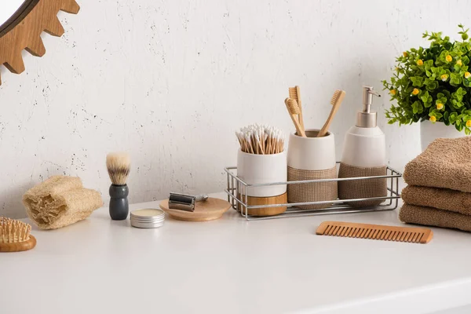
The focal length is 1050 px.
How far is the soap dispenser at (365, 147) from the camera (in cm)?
168.3
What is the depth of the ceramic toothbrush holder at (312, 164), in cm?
165.7
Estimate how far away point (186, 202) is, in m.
1.62
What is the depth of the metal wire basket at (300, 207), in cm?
166.3
